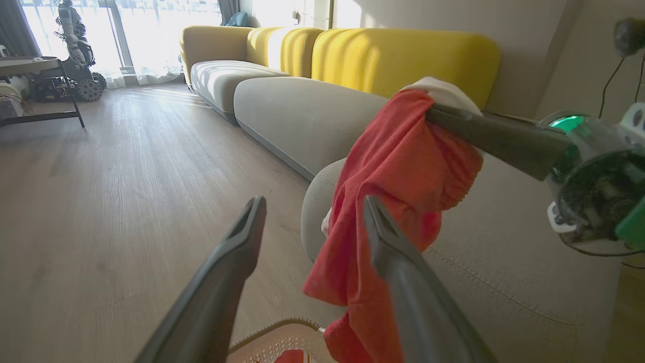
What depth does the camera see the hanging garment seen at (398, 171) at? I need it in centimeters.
14.6 centimeters
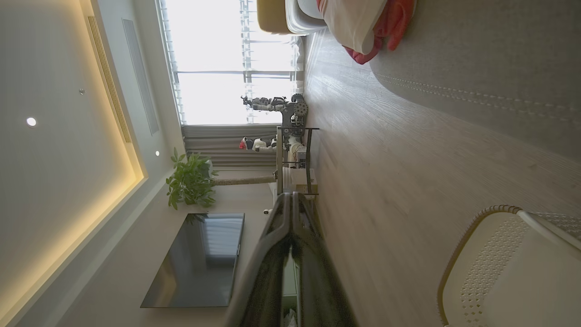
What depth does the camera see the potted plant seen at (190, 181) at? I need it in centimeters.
350.9 centimeters
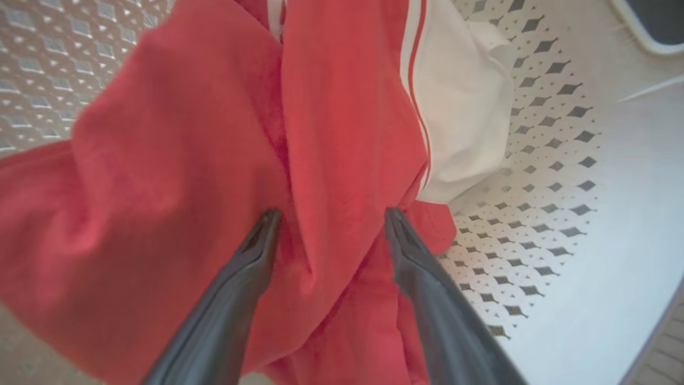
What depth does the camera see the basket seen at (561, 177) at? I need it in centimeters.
13.3 centimeters
